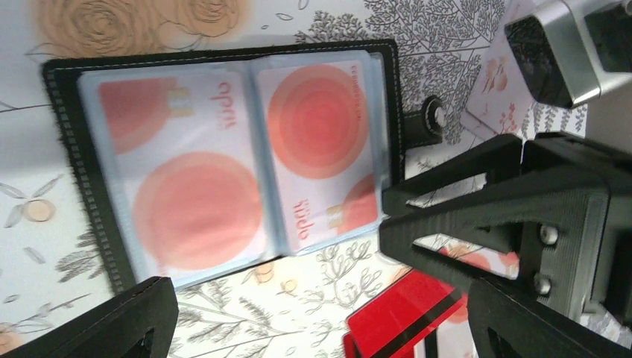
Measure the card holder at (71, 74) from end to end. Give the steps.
Physical span ≈ 15.7 cm
Edges: (76, 176), (404, 153)
Span in the image = sqrt((404 - 76)^2 + (176 - 153)^2) = 329 px
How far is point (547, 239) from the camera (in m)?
0.118
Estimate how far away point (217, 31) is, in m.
0.141
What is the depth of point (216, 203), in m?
0.144
